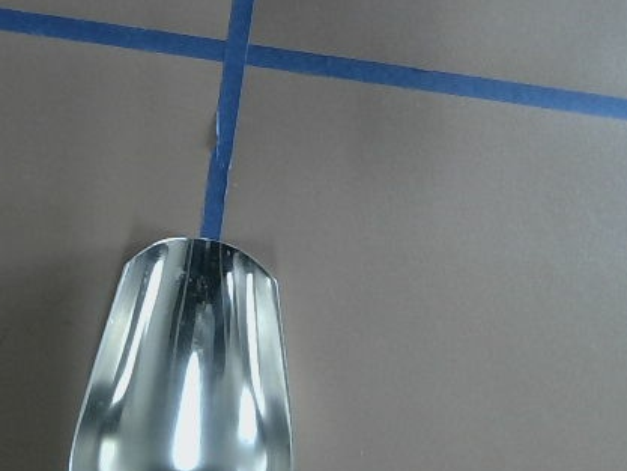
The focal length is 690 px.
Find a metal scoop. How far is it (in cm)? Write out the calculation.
Location: (181, 461)
Edge pixels: (81, 412), (289, 412)
Apparent size = 289 - 81 = 208 px
Real size ≈ 9.5 cm
Distance = focal length * real size / apparent size = 690 * 9.5 / 208 = 31.5 cm
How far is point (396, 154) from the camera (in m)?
0.338
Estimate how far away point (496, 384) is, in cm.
34.9
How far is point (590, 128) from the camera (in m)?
0.342
